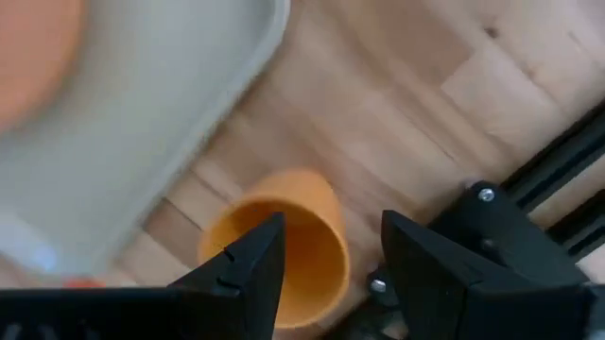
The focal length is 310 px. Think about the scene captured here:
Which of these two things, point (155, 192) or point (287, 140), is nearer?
point (287, 140)

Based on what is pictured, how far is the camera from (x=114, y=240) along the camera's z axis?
0.288m

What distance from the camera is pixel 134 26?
231mm

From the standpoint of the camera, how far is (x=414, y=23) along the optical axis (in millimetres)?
212

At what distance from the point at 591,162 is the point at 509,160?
0.156 feet

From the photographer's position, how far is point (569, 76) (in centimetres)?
21.1

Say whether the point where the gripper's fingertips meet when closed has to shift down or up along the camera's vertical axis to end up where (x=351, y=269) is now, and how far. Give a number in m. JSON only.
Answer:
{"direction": "down", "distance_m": 0.069}

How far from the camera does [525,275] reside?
0.727 ft

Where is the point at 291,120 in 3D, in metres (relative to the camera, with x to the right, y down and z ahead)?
(-0.013, -0.040, 0.240)

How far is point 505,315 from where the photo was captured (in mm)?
49

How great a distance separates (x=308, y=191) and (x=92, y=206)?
21.6 centimetres

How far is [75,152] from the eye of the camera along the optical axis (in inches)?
10.48

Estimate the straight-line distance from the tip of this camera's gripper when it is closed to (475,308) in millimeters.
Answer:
57

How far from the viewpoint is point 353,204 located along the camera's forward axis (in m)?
0.254

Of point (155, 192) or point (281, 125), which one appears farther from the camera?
point (155, 192)

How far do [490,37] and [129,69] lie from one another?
0.881ft

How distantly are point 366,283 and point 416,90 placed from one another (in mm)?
164

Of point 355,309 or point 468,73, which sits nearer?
point 468,73

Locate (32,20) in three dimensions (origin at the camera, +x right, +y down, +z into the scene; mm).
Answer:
(-213, -117, 235)

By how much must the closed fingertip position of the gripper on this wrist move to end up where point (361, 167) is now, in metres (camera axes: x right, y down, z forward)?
(0.032, -0.022, 0.135)

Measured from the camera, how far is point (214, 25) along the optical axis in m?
0.224

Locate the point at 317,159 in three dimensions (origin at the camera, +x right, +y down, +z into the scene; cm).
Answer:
(0.7, -1.0, 24.6)

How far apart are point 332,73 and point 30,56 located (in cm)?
24.2

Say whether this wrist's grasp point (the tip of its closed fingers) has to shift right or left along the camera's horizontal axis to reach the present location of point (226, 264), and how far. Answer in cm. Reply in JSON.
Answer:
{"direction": "left", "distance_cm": 2.8}

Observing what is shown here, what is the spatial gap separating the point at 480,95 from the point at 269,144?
0.161 meters
